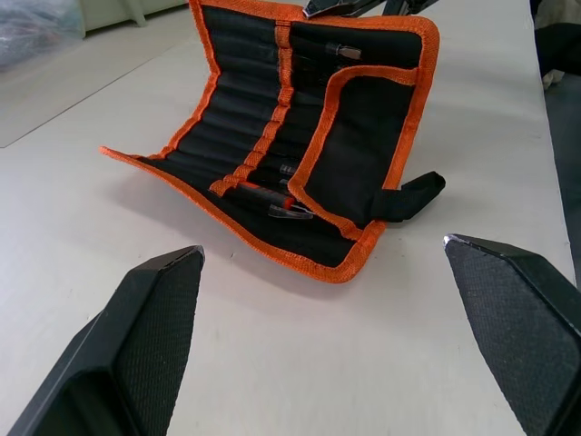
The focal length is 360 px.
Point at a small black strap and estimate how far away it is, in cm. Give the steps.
Location: (410, 195)
Edges: (402, 185), (414, 216)
Size in the image = √((414 - 402)² + (216 - 185)²) = 33 px
Actual size ≈ 2.0 cm
Depth = focal length · actual size / size in the image = 360 · 2.0 / 33 = 21.8 cm
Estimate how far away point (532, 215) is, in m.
0.200
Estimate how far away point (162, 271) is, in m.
0.075
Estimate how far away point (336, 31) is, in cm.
21.3
